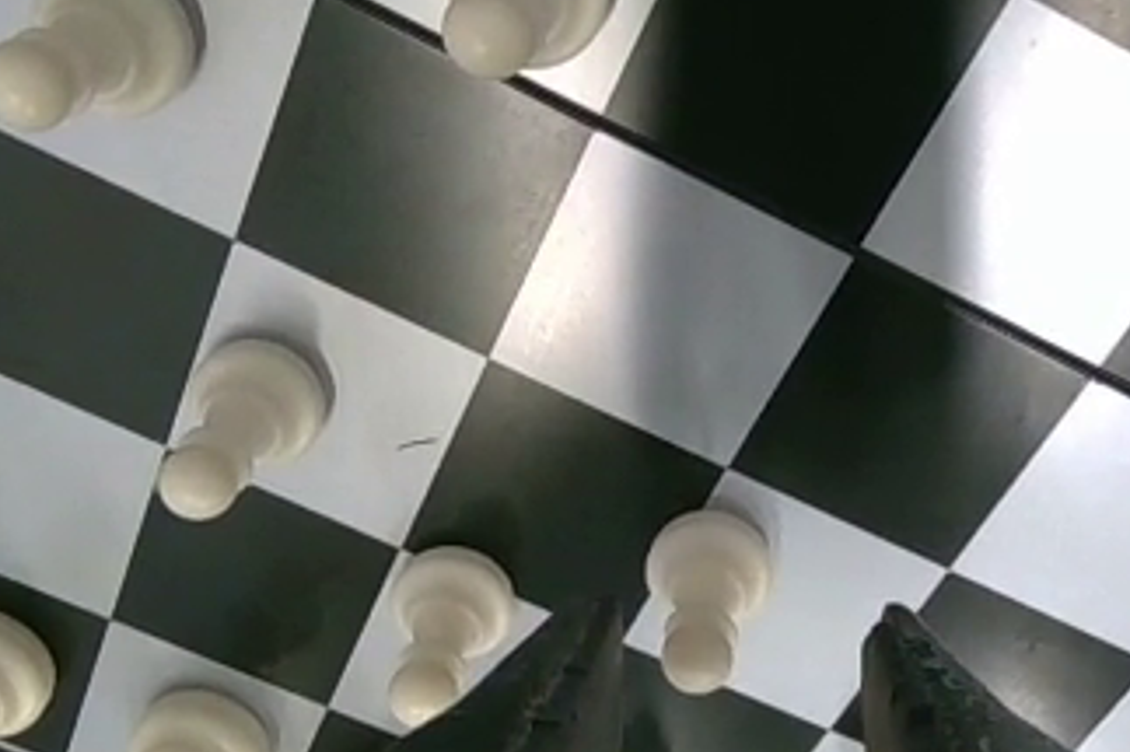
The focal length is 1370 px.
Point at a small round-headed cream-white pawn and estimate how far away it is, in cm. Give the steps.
Location: (253, 389)
Edge pixels: (160, 500), (301, 359)
Size in the image = √((301 − 160)² + (500 − 359)²) = 199 px
True size ≈ 2.4 cm
Distance from the camera = focal length × true size ÷ size in the image = 1370 × 2.4 ÷ 199 = 16.5 cm
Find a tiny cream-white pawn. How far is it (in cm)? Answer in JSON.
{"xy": [106, 47], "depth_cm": 13.2}
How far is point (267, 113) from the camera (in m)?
0.147
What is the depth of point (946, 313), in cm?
15.5
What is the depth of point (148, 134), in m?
0.149
